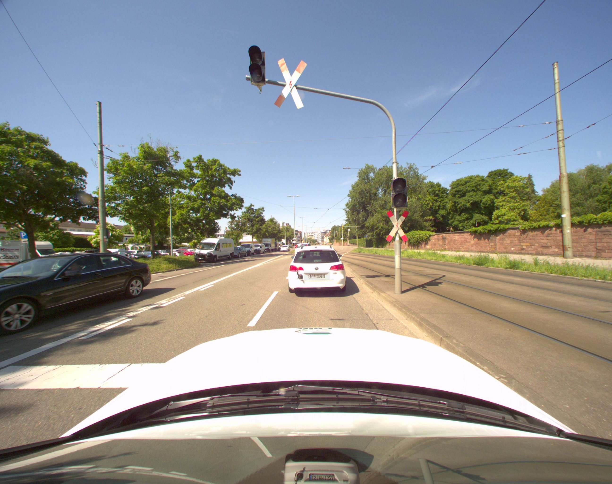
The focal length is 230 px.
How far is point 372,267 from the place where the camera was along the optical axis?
13.1 meters

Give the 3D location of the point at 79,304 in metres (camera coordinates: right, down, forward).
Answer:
(-5.35, 1.46, 5.31)

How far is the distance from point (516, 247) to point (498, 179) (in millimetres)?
75708

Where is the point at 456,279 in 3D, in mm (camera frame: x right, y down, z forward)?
(5148, 1355, 8094)

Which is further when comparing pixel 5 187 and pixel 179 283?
pixel 5 187

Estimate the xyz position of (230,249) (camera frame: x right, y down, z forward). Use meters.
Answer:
(-9.40, 1.06, 27.08)

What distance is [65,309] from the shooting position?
503 centimetres

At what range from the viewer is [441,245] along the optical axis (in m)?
26.0

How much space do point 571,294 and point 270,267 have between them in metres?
13.2

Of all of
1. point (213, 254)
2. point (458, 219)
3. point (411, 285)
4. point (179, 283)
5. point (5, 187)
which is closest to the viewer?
point (411, 285)

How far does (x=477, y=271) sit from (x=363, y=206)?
39.8 m

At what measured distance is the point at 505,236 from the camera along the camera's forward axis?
17.3 meters

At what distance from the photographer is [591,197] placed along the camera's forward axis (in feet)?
176

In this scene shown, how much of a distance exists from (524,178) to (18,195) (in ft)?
290

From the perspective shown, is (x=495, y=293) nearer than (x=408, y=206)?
Yes

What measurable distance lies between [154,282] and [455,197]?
3269 inches

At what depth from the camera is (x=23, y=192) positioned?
16.5 m

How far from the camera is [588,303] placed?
15.6 feet

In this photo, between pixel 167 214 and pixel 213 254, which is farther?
pixel 167 214

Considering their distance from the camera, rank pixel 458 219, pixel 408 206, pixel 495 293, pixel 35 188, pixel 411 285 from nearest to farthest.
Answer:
pixel 495 293
pixel 411 285
pixel 35 188
pixel 408 206
pixel 458 219

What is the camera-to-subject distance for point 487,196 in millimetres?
66581

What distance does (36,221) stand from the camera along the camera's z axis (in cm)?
1712

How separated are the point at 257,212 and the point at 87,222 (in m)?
30.4
